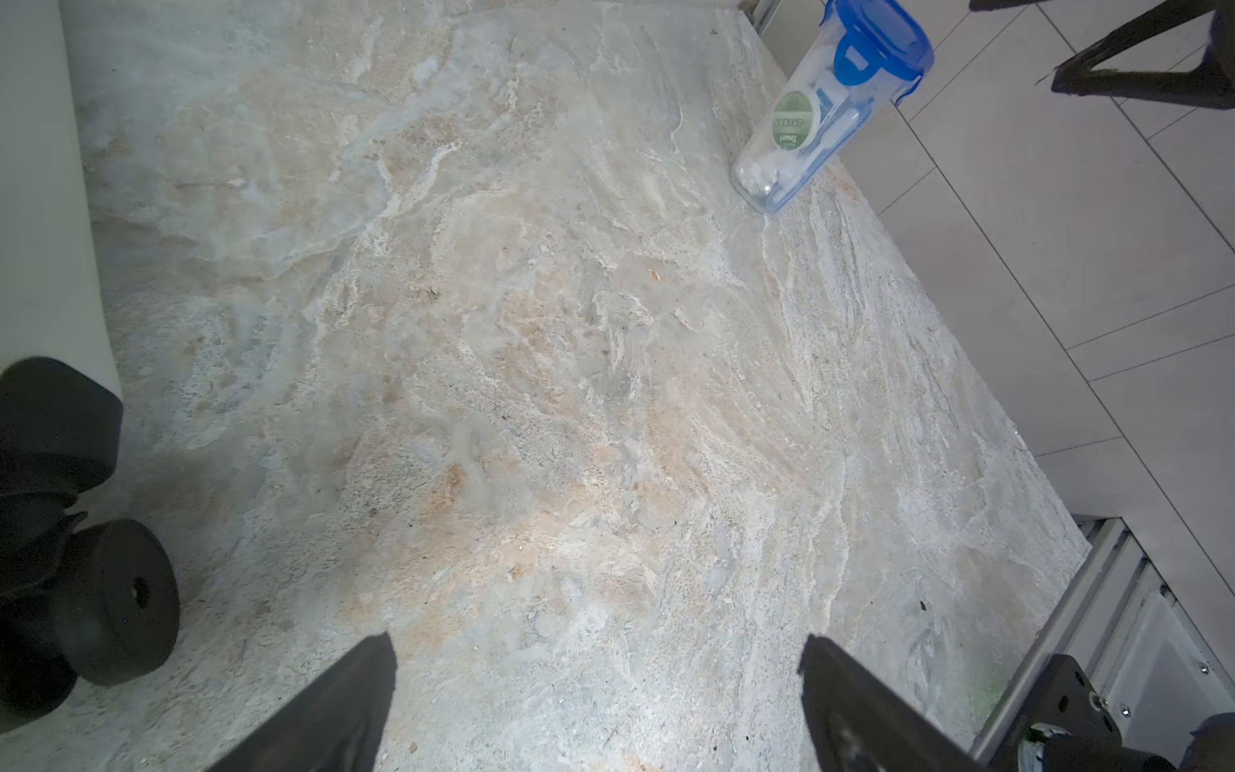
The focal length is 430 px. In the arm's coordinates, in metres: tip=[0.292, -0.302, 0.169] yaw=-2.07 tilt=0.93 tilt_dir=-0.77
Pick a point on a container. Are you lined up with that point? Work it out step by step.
Container: pixel (868, 60)
Spot straight below the gripper: (494, 632)
Offset right in the picture: about 0.221 m
Offset up in the picture: about 0.356 m
Picture right, in the arm's axes = (cos(yaw), sin(yaw)) = (cos(-2.07), sin(-2.07)) = (-0.479, -0.878)
Picture up, in the arm's axes = (-sin(yaw), cos(yaw)) = (0.878, -0.479)
Move = offset right * picture right + offset up * picture up = 0.221 * (-0.479, -0.878) + 0.356 * (0.878, -0.479) = (0.207, -0.365) m
New position = tip + move = (0.292, -0.302) + (0.207, -0.365) = (0.499, -0.667) m
Distance to move = sqrt(0.207^2 + (-0.365)^2) = 0.420 m
Lined up (within 0.02 m)? 0.420 >= 0.02, so no
